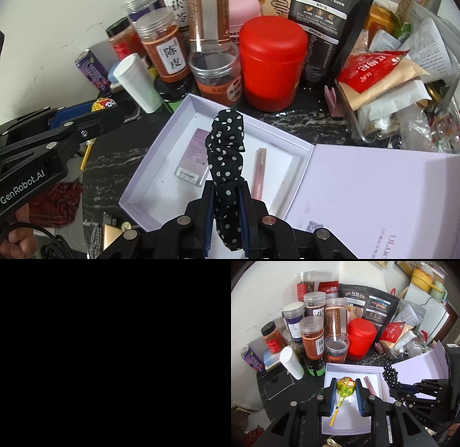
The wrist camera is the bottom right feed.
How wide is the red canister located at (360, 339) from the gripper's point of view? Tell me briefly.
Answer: I'd say 3.2 inches.
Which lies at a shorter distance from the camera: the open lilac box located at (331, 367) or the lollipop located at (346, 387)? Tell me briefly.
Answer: I'd say the lollipop.
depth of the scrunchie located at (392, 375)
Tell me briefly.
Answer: About 6.1 inches from the camera.
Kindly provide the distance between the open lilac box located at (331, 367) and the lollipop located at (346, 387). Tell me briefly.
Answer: My estimate is 7.8 inches.
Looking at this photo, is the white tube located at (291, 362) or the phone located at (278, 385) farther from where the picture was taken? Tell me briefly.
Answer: The phone.
